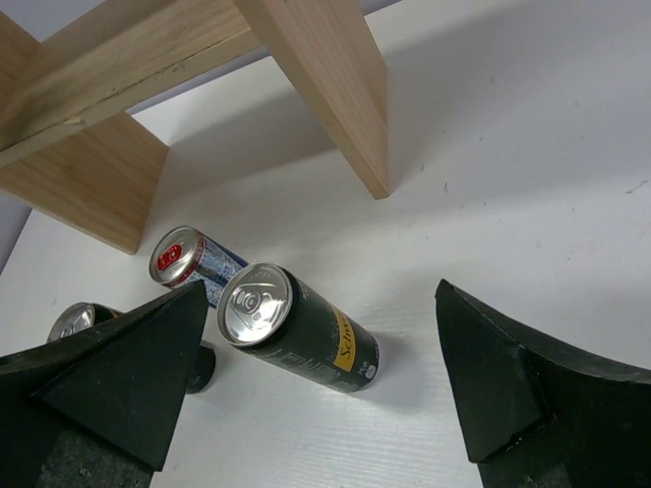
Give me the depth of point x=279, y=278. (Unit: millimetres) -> Around 244 mm.
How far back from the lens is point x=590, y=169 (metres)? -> Around 0.328 m.
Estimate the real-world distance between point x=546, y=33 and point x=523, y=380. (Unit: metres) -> Around 0.449 m.
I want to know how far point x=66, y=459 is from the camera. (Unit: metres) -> Around 0.075 m.
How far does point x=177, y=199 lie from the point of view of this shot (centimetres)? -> Around 58.6 cm.
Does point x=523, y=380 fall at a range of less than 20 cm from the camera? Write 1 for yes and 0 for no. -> 1
